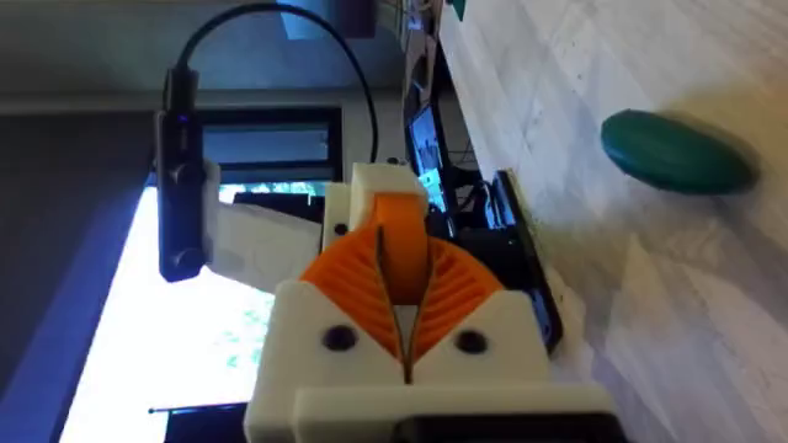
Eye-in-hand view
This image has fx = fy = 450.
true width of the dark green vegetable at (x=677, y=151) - 3 centimeters
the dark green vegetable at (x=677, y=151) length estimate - 8 centimeters
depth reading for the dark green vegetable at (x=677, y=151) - 20 centimeters
